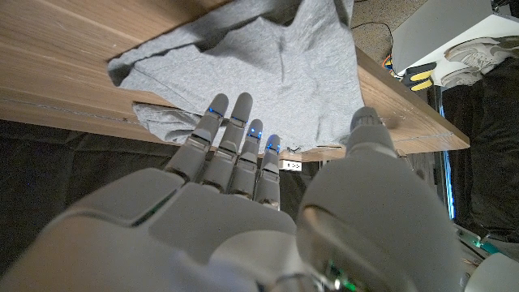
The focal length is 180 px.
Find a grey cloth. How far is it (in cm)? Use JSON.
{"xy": [233, 53], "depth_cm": 18.5}
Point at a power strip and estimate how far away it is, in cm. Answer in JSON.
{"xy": [287, 165], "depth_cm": 100.5}
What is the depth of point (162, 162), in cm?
71.9
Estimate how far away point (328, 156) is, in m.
0.816
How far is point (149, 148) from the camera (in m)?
0.709
